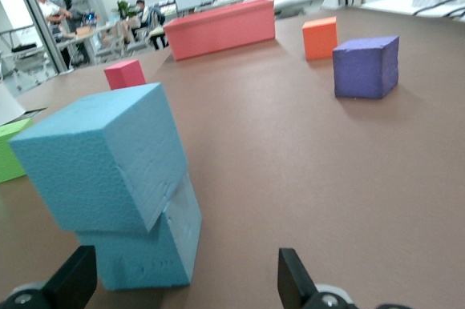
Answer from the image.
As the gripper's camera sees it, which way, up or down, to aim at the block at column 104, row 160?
I'd say up.

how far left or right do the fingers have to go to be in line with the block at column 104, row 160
That's 36 millimetres to the left.

